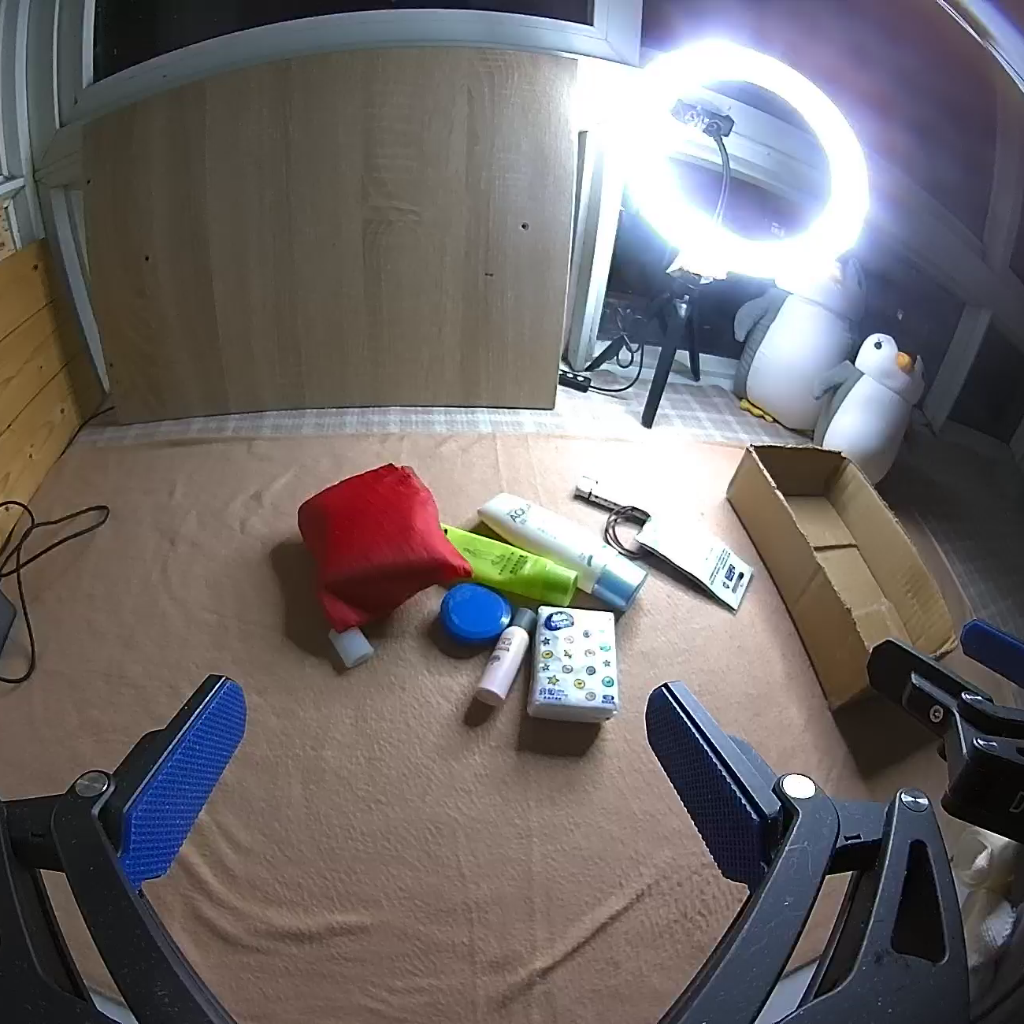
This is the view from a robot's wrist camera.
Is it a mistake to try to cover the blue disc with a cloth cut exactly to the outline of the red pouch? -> no
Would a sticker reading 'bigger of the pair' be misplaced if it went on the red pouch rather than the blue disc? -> no
